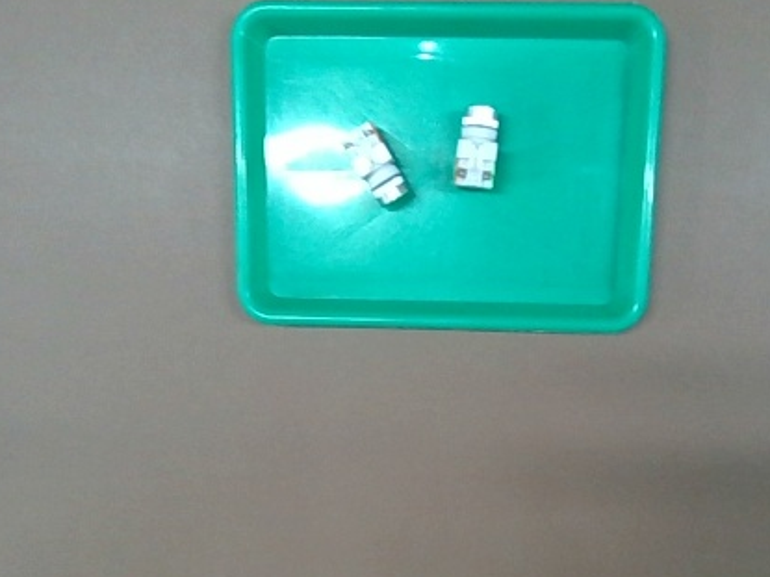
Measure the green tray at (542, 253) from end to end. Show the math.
True size: about 33.6 cm
Edge pixels: (237, 164), (654, 168)
Size in pixels = sqrt((654 - 237)^2 + (168 - 164)^2) = 417 px
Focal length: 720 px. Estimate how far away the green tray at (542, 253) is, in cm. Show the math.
Distance from the camera = focal length * true size / size in pixels = 720 * 33.6 / 417 = 58.0 cm
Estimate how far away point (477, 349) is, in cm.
62.3
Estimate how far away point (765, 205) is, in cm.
59.4
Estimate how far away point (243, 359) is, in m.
0.630
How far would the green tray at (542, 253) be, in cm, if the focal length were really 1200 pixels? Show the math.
Distance from the camera = focal length * true size / size in pixels = 1200 * 33.6 / 417 = 96.7 cm
